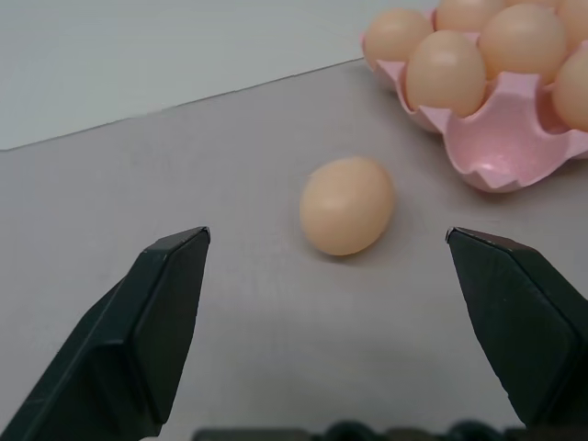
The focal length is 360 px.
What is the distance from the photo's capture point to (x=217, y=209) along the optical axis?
0.621 ft

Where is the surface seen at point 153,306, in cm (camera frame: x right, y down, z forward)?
(-2.5, 1.5, 6.6)

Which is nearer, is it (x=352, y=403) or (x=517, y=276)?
(x=517, y=276)

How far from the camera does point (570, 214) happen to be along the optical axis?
0.548 ft

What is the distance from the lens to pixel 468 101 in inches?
6.99

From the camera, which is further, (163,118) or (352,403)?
(163,118)

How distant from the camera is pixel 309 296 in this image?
156mm

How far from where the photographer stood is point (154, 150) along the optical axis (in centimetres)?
22.2

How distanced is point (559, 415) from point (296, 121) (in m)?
0.19

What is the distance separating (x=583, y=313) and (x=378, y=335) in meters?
0.09

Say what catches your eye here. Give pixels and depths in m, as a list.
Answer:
- loose egg (348,205): 0.147 m

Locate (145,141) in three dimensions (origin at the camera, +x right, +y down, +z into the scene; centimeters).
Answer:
(-9.3, -5.1, 22.8)

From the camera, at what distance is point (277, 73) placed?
0.26 meters

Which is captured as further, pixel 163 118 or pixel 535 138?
pixel 163 118

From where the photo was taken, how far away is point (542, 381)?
0.07m

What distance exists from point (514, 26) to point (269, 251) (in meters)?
0.17

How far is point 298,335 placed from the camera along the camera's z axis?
0.477ft

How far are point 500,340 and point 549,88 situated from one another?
0.518 ft
